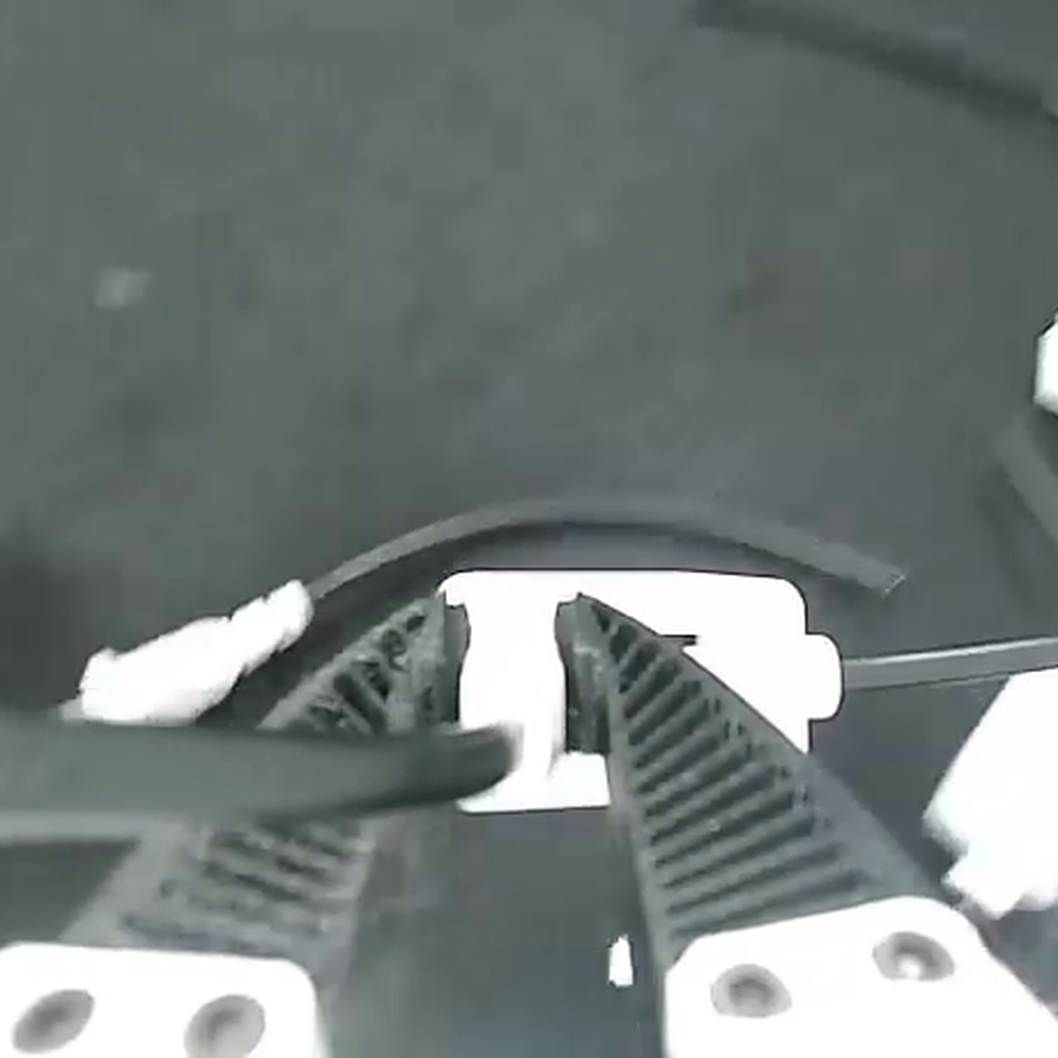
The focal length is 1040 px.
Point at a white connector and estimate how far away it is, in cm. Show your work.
Location: (169, 679)
Endpoints: (178, 628), (207, 708)
Size in pixels = √((207 − 178)² + (708 − 628)²) = 85 px
Physical size ≈ 1.6 cm
Distance = focal length × physical size / size in pixels = 1040 × 1.6 / 85 = 19.6 cm
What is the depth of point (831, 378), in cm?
24.8
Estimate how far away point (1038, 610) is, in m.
0.23
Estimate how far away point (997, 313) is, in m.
0.26
